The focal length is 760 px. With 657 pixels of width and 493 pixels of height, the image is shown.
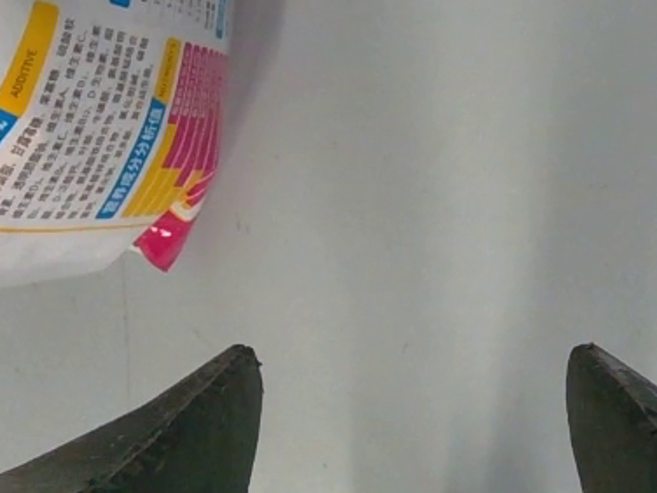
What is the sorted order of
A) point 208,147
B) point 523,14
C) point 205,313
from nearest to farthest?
point 208,147, point 523,14, point 205,313

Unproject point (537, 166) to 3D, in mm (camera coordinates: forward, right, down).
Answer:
(341, 97, -37)

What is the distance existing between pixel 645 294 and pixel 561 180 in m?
0.07

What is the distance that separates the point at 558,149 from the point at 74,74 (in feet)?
0.68

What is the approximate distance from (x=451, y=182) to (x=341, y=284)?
2.92 inches

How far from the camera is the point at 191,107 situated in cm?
28.8

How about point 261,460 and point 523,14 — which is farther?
point 261,460

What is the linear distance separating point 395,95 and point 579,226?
0.347 feet

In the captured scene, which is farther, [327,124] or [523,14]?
[327,124]

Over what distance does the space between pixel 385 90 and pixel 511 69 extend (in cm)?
6.0

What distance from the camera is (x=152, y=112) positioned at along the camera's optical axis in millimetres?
267

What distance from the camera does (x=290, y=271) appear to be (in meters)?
0.38

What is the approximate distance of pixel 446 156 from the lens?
353mm

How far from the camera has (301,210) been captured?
378 mm

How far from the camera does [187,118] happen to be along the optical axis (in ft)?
0.95

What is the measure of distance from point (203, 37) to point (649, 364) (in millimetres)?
240

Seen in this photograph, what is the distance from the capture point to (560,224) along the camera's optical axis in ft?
1.12

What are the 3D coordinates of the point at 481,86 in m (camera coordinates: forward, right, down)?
(0.345, 0.071, -0.074)

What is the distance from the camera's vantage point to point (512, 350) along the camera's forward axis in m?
0.35

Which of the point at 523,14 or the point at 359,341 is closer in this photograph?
the point at 523,14

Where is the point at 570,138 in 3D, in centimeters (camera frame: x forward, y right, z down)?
(33.6, 11.1, -4.9)

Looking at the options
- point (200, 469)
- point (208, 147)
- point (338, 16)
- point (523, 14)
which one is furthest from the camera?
point (338, 16)

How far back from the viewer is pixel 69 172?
253 mm
